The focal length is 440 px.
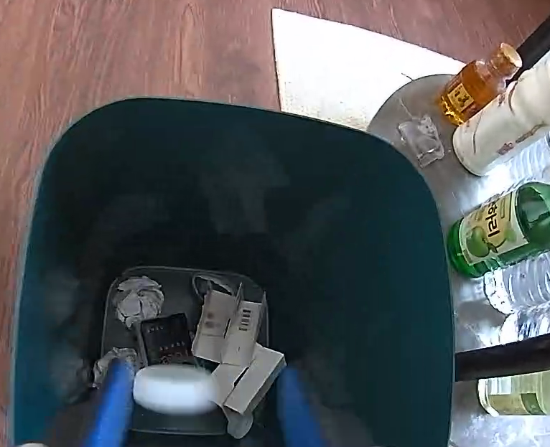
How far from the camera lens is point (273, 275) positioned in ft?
1.50

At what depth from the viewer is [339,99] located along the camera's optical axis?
62.8 cm

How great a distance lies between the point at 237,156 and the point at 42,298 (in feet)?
0.47

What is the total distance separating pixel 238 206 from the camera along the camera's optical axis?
1.140ft

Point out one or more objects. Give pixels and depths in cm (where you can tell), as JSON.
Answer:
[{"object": "teal bin", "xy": [62, 230]}, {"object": "white ball", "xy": [174, 389], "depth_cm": 39.1}]

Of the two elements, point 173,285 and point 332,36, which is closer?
point 173,285

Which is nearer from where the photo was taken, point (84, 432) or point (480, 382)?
point (84, 432)

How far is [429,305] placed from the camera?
24.6 cm

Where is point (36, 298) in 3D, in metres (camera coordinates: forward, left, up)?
(0.188, 0.114, -0.035)

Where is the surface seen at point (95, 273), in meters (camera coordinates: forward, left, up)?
(0.370, 0.159, -0.044)

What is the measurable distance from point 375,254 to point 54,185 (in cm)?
21.1

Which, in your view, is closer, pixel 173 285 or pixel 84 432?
pixel 84 432

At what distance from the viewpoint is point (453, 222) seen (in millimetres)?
447

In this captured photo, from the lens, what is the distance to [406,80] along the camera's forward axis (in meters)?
0.69

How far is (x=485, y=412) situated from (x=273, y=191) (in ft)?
1.04

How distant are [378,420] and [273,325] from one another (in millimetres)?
214

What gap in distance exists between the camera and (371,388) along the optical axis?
0.29 metres

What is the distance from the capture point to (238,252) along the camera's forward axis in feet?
1.45
